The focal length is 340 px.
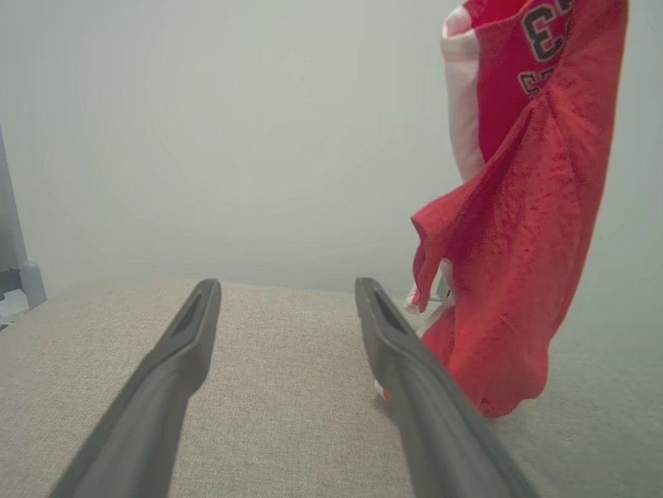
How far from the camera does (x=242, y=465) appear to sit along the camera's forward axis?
0.219 meters

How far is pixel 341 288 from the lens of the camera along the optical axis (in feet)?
2.634

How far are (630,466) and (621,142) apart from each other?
691 mm

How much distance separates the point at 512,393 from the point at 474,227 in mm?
124

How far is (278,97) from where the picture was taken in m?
0.648

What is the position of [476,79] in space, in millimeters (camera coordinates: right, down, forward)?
(75, -89, 189)

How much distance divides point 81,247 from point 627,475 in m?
0.918

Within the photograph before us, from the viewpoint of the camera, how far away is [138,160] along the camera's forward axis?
655 millimetres

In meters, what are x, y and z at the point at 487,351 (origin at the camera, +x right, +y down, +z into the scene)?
(0.100, 0.067, 0.228)

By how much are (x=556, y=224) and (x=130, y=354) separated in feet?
1.146

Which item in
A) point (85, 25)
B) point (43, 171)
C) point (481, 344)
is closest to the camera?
point (481, 344)

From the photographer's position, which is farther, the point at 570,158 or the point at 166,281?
the point at 166,281

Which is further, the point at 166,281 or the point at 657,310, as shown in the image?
the point at 657,310

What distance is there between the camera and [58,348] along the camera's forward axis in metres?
0.300

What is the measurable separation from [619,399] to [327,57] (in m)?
0.641

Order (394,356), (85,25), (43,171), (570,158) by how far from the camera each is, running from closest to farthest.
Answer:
(394,356) → (570,158) → (85,25) → (43,171)

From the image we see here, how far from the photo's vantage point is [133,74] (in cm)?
60.2

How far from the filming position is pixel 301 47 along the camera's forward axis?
24.57 inches

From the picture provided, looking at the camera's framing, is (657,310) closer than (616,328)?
No

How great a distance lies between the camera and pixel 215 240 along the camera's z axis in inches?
28.75

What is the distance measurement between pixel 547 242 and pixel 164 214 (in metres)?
0.694

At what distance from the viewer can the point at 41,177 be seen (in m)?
0.642

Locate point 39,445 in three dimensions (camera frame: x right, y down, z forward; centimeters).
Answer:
(-20.5, 13.8, 20.6)
